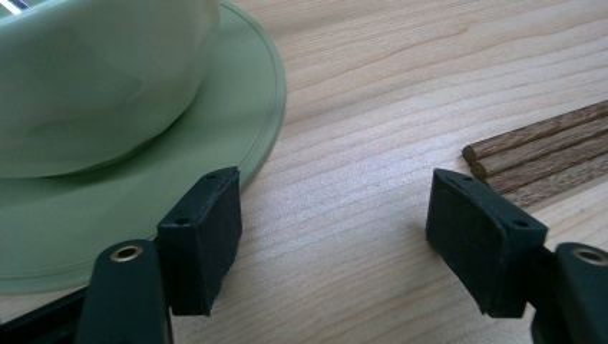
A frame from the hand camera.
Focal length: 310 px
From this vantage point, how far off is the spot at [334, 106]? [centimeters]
13.3 centimeters from the camera.

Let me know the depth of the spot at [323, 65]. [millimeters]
It's about 146 millimeters away.

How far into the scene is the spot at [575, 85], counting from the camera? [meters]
Around 0.140 meters.

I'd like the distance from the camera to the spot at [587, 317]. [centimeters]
About 4.7 centimeters.

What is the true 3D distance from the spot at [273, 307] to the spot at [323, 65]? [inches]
It's about 4.2 inches.

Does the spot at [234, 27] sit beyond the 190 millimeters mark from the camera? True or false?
false

